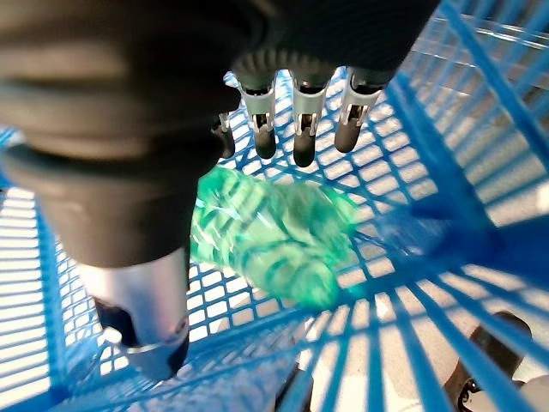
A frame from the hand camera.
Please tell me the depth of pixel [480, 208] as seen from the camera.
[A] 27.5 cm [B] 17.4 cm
B
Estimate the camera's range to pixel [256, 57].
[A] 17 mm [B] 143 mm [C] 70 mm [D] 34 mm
C
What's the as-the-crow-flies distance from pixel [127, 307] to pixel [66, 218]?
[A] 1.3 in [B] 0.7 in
A
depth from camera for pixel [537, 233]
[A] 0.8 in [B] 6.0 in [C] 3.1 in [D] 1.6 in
B
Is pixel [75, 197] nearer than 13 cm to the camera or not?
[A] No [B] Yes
B
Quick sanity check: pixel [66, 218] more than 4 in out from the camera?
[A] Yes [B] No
B
